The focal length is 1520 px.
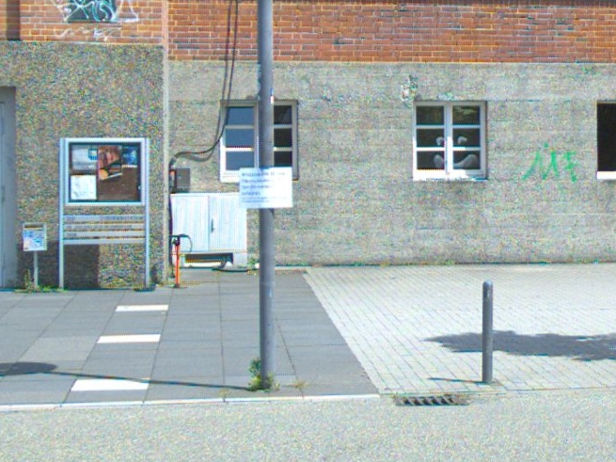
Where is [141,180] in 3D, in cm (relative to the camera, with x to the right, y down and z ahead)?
(-211, -62, 1993)

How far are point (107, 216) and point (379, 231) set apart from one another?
5203 mm

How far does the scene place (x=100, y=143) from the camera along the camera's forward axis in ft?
65.4

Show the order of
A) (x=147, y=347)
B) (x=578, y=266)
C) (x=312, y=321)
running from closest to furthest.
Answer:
(x=147, y=347)
(x=312, y=321)
(x=578, y=266)

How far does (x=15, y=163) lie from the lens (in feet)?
67.7

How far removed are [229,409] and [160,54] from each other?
33.1 ft

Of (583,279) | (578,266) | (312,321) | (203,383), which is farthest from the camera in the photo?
(578,266)

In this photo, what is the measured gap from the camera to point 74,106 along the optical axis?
2042 centimetres

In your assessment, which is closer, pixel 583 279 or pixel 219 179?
pixel 583 279

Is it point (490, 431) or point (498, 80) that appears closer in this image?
point (490, 431)

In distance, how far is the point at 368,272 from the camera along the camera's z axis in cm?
2230

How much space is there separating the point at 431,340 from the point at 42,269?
706cm

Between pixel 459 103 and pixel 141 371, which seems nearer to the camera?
pixel 141 371

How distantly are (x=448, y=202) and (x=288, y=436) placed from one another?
14.3m

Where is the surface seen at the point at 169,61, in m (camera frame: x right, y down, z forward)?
(-1.92, -2.28, 21.74)

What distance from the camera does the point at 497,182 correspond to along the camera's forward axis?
23.8 meters

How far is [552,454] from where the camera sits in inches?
344

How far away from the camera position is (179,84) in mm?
23399

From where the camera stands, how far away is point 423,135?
28.9 metres

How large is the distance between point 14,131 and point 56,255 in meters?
1.68

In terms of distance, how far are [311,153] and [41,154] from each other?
15.4ft

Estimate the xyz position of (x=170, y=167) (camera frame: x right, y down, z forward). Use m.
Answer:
(-1.83, -0.83, 20.92)

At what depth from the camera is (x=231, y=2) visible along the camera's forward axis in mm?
23380
